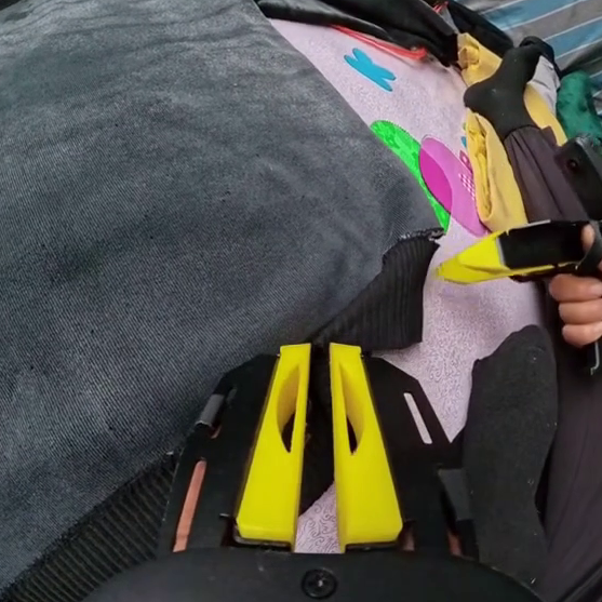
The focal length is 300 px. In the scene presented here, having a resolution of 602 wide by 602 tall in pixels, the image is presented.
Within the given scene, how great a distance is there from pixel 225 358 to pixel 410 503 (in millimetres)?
127

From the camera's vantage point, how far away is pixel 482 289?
1.032ft

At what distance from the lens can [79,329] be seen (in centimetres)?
13.5

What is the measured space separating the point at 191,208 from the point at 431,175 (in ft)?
0.939

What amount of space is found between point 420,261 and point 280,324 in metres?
0.133

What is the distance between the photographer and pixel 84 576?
89mm

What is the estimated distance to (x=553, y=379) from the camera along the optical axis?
0.172 m

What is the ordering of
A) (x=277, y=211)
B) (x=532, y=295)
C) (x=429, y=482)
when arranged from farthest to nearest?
(x=532, y=295), (x=277, y=211), (x=429, y=482)

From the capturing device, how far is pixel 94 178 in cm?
16.1

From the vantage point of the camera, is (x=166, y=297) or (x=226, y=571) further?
(x=166, y=297)

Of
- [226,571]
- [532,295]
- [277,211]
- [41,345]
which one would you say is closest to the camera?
[226,571]

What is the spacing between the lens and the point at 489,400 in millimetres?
205

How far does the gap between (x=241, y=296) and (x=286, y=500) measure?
0.132 m

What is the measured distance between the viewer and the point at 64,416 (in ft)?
0.388

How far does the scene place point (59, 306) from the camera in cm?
13.4

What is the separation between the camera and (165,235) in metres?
0.171

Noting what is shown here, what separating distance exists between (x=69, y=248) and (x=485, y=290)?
0.385 metres

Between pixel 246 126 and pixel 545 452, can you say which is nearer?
pixel 545 452

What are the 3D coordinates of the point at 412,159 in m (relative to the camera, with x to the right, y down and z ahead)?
(0.127, -0.170, 0.328)

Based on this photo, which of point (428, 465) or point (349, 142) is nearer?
point (428, 465)

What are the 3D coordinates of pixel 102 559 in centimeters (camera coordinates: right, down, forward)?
(-10.8, 12.8, 9.9)

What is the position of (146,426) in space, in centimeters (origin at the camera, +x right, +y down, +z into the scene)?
(-8.1, 6.2, 13.6)

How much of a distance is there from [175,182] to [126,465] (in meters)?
0.170
